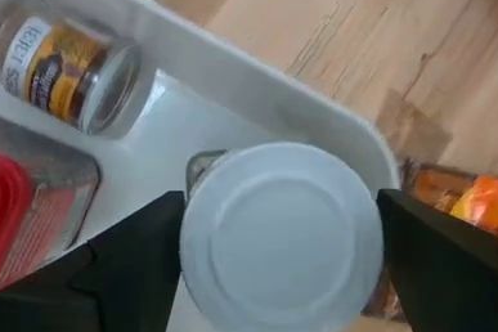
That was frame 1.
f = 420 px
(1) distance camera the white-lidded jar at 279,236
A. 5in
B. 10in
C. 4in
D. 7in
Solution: C
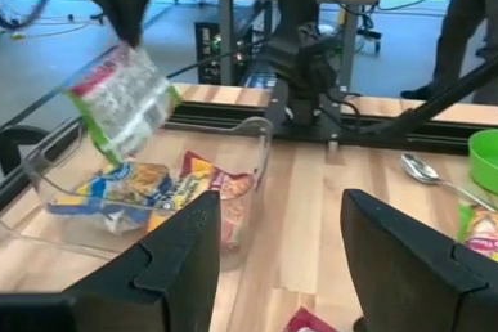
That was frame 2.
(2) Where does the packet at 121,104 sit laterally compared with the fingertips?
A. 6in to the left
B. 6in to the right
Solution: A
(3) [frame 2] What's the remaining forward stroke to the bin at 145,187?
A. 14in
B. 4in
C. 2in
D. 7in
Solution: A
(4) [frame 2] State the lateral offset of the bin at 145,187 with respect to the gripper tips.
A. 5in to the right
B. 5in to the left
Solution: B
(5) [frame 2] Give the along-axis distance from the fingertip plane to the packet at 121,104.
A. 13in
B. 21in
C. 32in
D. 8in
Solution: A
